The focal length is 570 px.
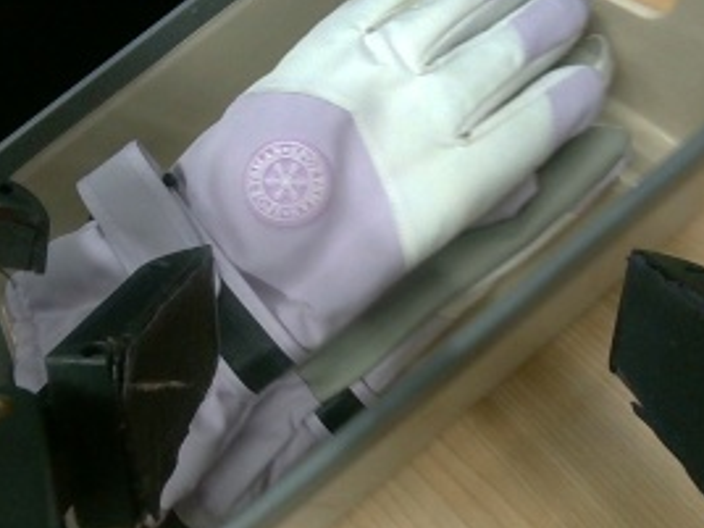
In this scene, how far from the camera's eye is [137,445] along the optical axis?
0.231ft

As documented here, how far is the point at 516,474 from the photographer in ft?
0.672

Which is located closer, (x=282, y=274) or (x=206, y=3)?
(x=282, y=274)

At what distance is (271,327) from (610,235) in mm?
103

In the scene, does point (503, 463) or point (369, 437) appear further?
point (503, 463)

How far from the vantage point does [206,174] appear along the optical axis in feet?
0.662

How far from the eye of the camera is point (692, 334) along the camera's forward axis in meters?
0.078

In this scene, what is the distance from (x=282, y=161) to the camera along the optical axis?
19.5 centimetres

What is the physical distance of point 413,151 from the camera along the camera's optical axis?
0.195m

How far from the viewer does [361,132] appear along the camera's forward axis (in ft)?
0.651

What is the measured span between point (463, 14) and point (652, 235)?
0.105m

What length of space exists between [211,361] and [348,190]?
0.362ft

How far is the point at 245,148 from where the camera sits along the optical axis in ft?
0.656

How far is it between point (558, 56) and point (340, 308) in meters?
0.125

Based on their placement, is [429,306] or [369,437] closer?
[369,437]

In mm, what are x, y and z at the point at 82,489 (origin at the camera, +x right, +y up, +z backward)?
(-33, -27, -70)

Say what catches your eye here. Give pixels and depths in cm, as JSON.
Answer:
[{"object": "glove", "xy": [382, 143], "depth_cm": 19.8}, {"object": "bin wall", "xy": [644, 195], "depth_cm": 15.0}]

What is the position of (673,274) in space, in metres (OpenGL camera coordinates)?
(0.048, -0.002, -0.084)
